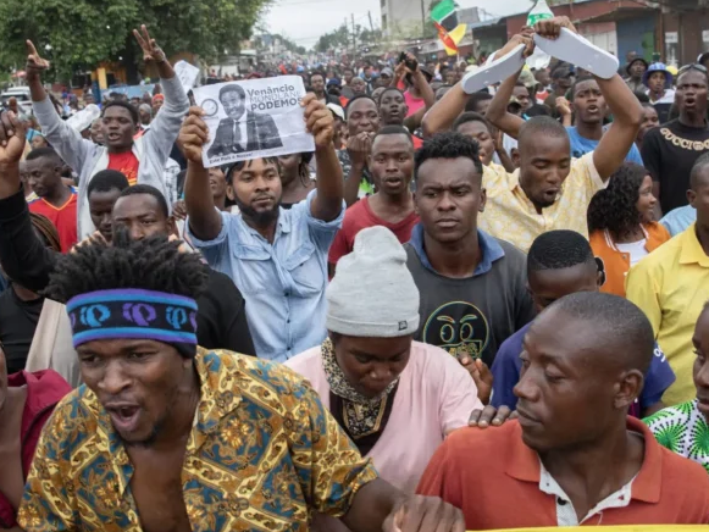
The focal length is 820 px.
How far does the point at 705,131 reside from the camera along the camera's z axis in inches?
251

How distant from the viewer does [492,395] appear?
2.98 metres

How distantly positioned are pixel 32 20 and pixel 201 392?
31.8m

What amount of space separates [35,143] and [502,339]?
6.22m

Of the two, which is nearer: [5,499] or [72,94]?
[5,499]

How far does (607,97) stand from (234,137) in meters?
1.91

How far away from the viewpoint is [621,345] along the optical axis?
2.17m

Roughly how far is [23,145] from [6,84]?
46.3m

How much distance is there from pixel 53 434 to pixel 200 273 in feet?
1.85

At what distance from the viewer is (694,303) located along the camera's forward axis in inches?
136

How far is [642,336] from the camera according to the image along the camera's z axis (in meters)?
2.23

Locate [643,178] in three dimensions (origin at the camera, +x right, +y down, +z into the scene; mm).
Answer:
(1544, -468, 4430)

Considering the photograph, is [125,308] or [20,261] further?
[20,261]

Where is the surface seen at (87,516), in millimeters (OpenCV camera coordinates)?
(-696, 652, 2143)

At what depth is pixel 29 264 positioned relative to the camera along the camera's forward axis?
359cm

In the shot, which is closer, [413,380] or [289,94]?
[413,380]

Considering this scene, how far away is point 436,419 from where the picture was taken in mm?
2731

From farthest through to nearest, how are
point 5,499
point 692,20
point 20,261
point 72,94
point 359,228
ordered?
1. point 72,94
2. point 692,20
3. point 359,228
4. point 20,261
5. point 5,499

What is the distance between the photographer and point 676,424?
250 cm

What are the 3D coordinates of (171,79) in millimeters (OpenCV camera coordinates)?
(-1285, -1306, 5715)

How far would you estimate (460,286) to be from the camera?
3.38m

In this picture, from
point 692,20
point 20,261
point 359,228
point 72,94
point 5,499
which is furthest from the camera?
point 72,94

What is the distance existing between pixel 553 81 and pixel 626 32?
2136 centimetres
